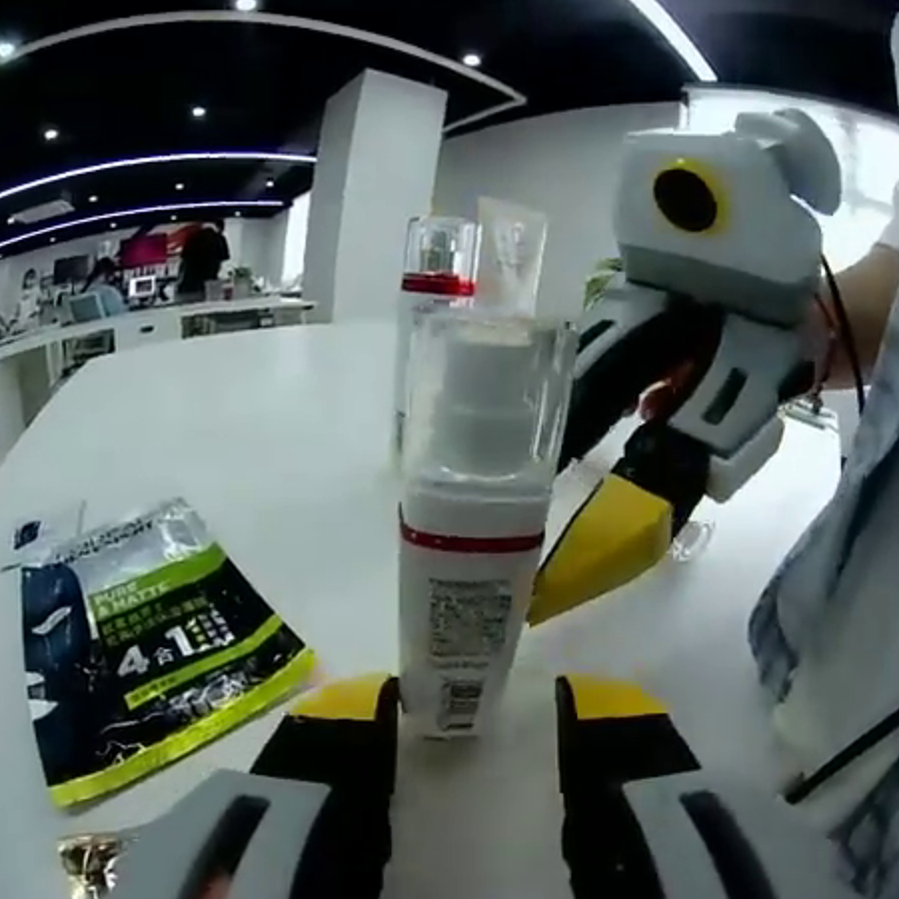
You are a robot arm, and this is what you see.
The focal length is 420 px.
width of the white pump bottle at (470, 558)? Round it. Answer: 3 centimeters.
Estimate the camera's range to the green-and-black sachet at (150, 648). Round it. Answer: 12 centimeters.
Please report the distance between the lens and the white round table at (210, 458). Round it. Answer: 27 centimeters.
